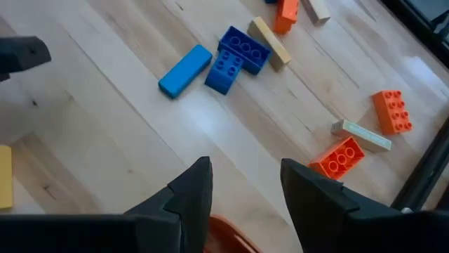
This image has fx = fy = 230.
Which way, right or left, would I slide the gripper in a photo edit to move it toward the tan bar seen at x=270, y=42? right
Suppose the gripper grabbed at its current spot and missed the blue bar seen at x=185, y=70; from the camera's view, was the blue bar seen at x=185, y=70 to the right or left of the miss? left
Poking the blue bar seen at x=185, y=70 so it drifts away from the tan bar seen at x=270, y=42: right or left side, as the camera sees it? right
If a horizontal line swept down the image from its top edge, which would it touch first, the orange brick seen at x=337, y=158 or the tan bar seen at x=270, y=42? the tan bar
